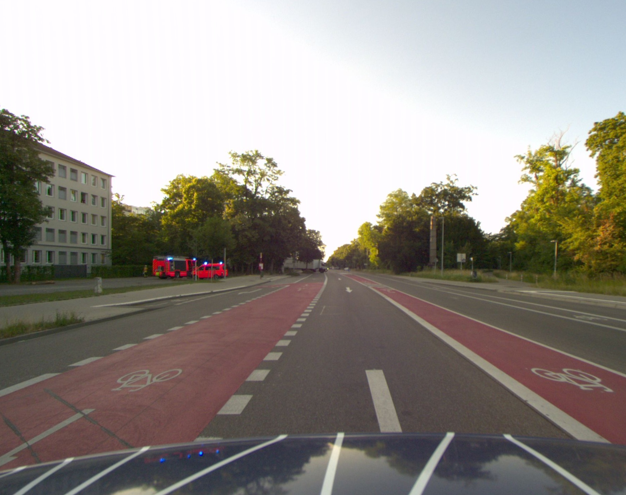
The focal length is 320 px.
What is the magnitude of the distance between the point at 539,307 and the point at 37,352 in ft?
55.3

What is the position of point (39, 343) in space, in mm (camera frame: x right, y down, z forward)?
(-6604, 2369, 8400)

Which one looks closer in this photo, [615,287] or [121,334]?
[121,334]

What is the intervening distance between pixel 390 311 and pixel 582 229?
30.1m

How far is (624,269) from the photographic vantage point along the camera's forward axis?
2452 cm

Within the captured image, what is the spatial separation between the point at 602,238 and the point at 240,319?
32.6m

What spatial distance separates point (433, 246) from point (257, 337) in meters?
60.3

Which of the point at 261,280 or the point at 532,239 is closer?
the point at 261,280

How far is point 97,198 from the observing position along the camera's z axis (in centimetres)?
5845

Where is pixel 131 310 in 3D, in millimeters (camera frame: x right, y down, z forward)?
(-7161, 2560, 13529)

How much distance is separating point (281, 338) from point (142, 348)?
9.79ft

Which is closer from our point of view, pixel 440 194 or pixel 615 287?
pixel 615 287

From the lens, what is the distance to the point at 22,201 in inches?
1252

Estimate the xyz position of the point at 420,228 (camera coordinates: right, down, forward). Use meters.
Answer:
(23.36, -4.02, 68.41)

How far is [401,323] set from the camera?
29.9 feet

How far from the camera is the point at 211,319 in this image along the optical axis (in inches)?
433

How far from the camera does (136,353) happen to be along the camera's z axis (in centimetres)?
687

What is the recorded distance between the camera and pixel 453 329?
822 centimetres

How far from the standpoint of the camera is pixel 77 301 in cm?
1606

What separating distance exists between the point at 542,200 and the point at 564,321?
52228mm

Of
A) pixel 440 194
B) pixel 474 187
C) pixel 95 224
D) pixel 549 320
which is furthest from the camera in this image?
pixel 474 187

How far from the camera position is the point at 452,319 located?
9.94 m

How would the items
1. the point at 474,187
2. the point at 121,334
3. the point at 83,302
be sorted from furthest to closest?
the point at 474,187, the point at 83,302, the point at 121,334
